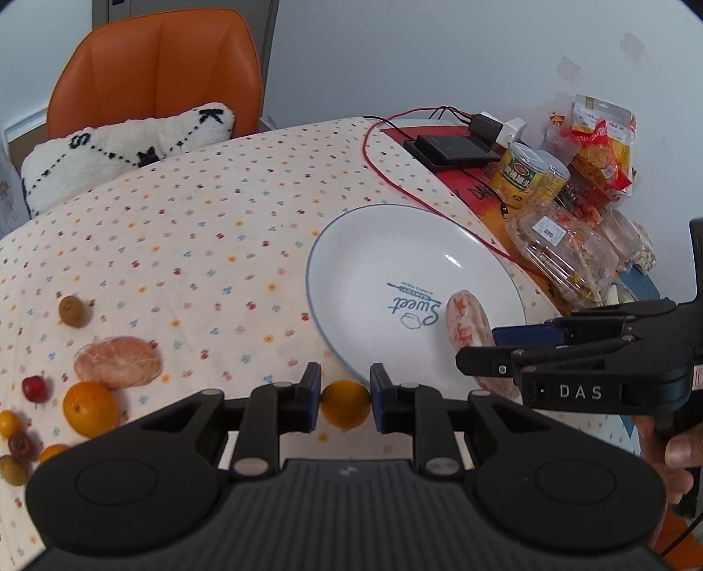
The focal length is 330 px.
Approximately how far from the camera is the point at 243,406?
9.3 cm

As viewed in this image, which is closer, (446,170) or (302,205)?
(302,205)

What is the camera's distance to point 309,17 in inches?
40.10

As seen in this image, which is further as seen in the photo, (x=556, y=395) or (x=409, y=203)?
(x=409, y=203)

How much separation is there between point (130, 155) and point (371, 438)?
604 mm

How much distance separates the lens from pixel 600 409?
96mm

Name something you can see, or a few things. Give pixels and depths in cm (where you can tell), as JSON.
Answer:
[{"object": "olive-green fruit", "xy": [73, 311], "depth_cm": 19.8}, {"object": "counter", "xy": [197, 229], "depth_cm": 29.7}, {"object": "red berry", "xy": [34, 388]}, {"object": "small orange", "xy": [345, 408], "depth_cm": 13.5}, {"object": "red cable", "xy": [387, 175]}]

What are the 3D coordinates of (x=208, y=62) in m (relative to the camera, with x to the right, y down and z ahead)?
(-0.268, -0.450, 0.476)

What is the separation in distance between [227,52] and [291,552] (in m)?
0.691

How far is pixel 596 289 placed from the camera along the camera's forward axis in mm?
338

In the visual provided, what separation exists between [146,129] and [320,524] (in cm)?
66.6

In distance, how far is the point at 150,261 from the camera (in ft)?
0.864

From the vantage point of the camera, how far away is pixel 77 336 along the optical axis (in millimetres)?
204

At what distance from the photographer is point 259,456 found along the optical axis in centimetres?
6.4

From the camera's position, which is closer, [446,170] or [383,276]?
[383,276]

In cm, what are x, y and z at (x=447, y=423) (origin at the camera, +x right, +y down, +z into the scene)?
(2.6, 3.4, 7.8)

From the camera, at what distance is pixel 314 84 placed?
1.204m

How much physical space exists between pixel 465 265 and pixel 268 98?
165.3 centimetres
